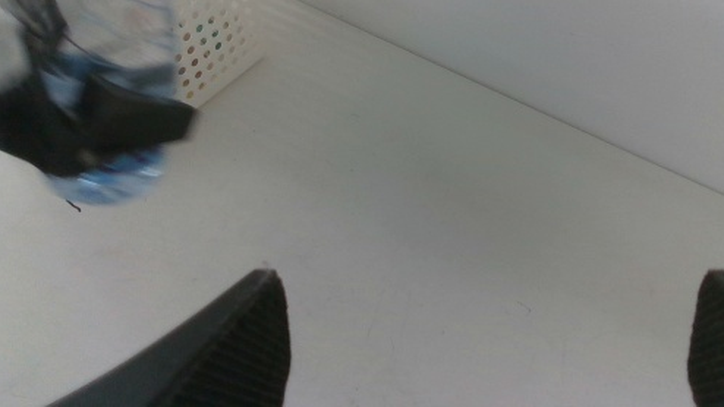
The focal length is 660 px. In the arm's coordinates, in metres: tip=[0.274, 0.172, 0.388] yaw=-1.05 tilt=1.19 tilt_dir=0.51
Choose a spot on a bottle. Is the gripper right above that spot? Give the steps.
Bottle: pixel (125, 41)
Spot straight below the gripper: below the picture
Offset right in the picture ≈ -0.167 m
Offset up in the picture ≈ 0.213 m
Picture right, in the arm's axes = (cos(yaw), sin(yaw)) = (cos(-1.05), sin(-1.05)) = (0.498, -0.867)
Picture up, in the arm's axes = (-sin(yaw), cos(yaw)) = (0.867, 0.498)
Move = offset right × picture right + offset up × picture up = -0.167 × (0.498, -0.867) + 0.213 × (0.867, 0.498) = (0.102, 0.251) m
Goal = tip + move = (0.274, 0.172) + (0.102, 0.251) = (0.376, 0.423) m
Distance to move = √(0.102² + 0.251²) = 0.271 m
Lined up (within 0.02 m)? 0.271 ≥ 0.02, so no
